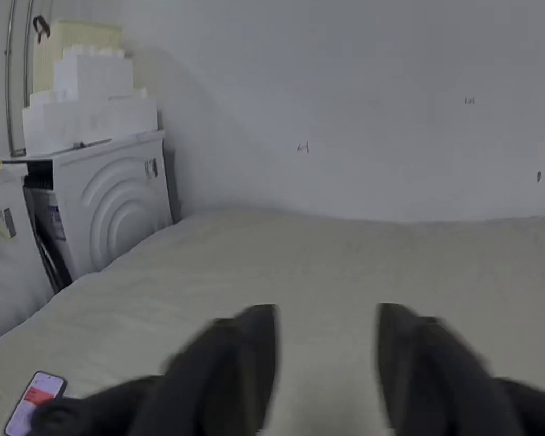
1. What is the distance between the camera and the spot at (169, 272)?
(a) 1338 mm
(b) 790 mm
b
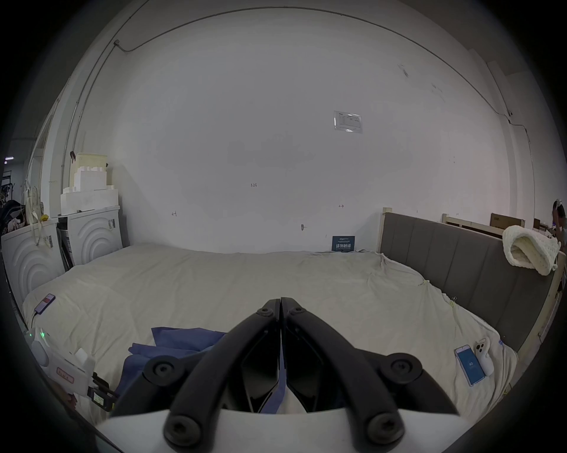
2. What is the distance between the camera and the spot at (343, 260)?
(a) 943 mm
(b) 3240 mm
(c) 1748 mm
a
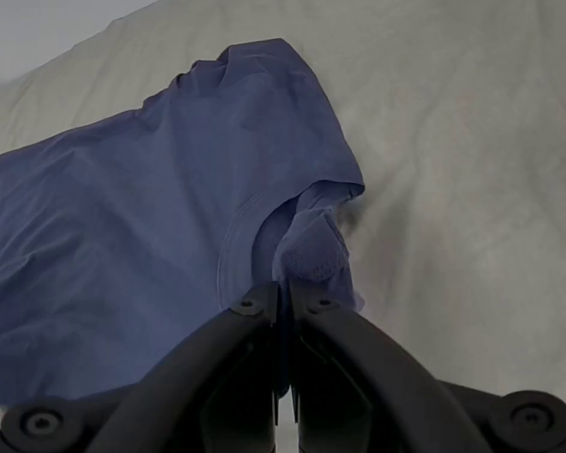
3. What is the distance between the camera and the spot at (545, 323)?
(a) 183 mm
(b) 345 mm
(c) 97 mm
a
